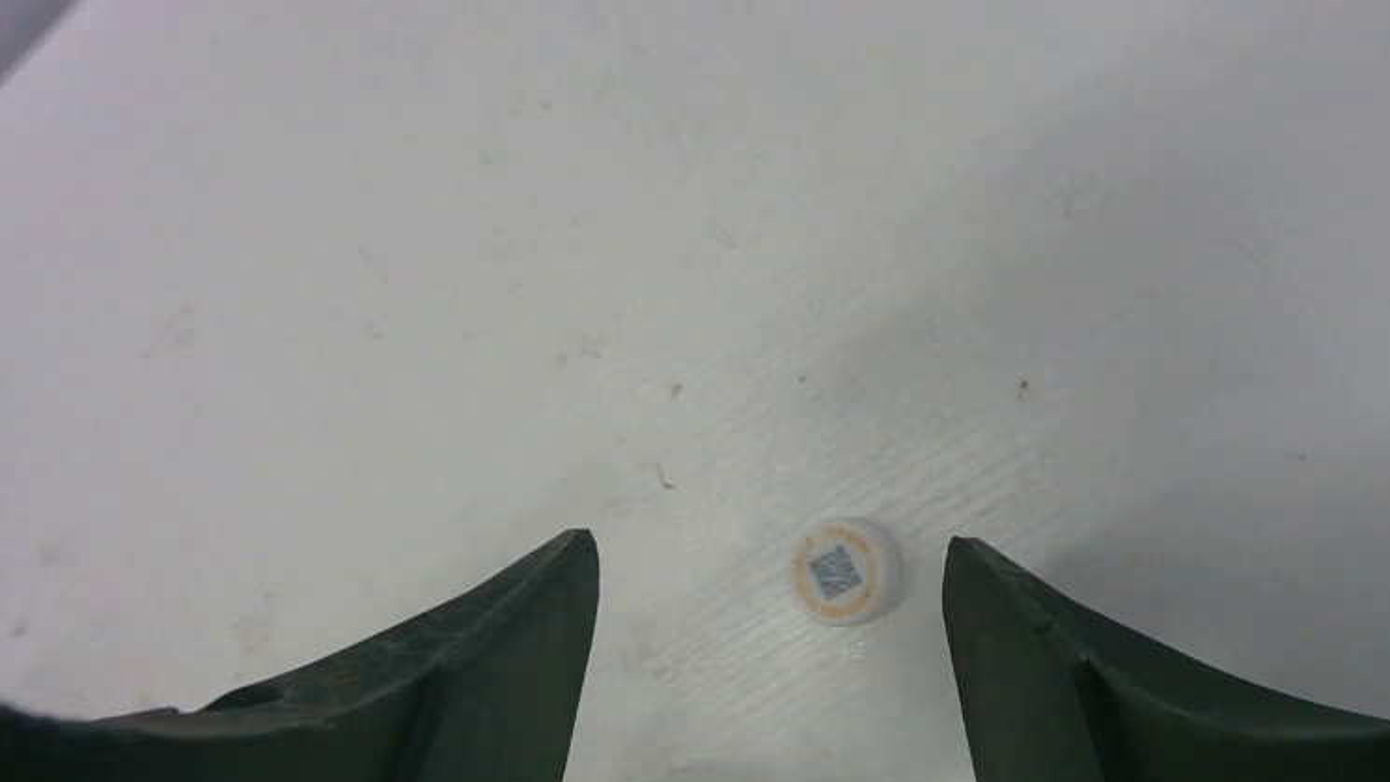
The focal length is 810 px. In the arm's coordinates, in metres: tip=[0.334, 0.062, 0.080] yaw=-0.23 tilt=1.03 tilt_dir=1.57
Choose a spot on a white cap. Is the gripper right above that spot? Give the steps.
White cap: at (847, 558)
Going straight down, the gripper lands at: (879, 543)
Offset right in the image: about -0.009 m
Offset up in the image: about -0.004 m
Image right, in the arm's axes = (cos(yaw), sin(yaw)) = (cos(-0.23), sin(-0.23)) = (0.974, -0.228)
Image up, in the arm's axes = (-sin(yaw), cos(yaw)) = (0.228, 0.974)
Move = offset right * image right + offset up * image up = -0.009 * (0.974, -0.228) + (-0.004) * (0.228, 0.974) = (-0.010, -0.002) m
Target = tip + move = (0.334, 0.062) + (-0.010, -0.002) = (0.324, 0.060) m
Length of the move = sqrt((-0.010)^2 + (-0.002)^2) = 0.010 m
Lined up (within 0.02 m)? 0.010 < 0.02, so yes
